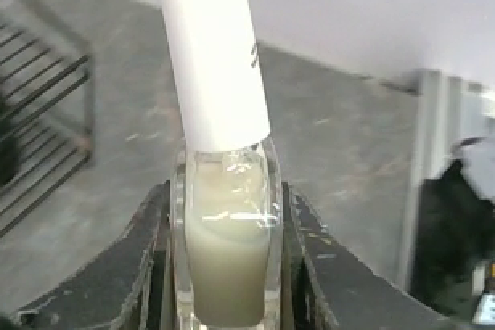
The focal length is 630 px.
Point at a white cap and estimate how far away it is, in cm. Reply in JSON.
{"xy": [216, 63], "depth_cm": 10.9}
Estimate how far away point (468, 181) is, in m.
0.579
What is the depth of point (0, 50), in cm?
77.4
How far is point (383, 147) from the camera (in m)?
0.788
